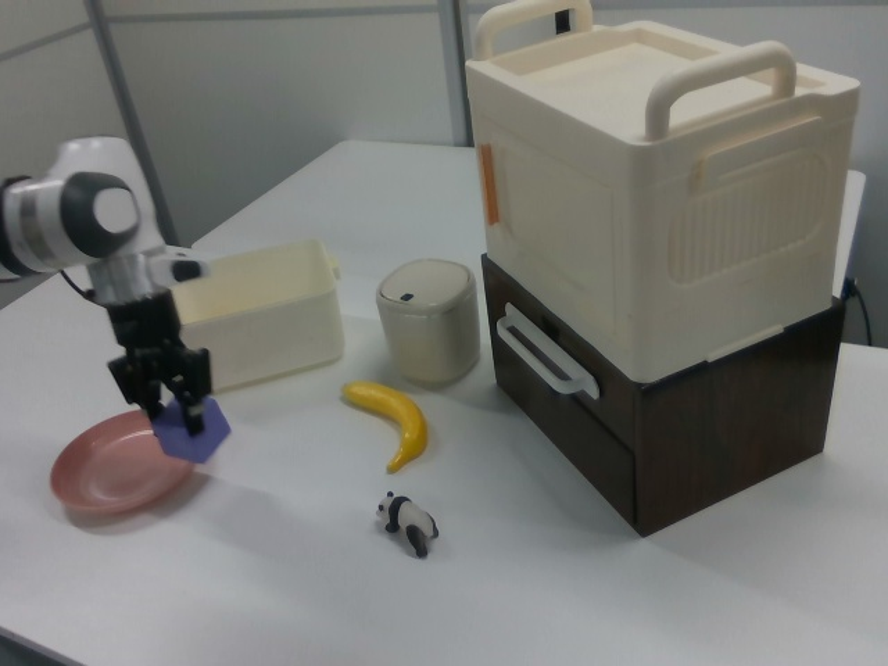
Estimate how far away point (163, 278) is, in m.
0.953
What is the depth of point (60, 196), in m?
0.824
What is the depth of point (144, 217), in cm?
94.5
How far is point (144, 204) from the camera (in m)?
0.944
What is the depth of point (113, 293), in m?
0.939
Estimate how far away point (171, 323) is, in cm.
97.5
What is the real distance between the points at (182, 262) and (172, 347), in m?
0.099
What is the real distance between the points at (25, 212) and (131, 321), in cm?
17.2
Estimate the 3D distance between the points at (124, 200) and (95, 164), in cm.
4.9
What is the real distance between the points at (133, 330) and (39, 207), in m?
0.183
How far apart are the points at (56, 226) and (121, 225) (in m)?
0.066
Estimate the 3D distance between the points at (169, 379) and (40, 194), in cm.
25.5
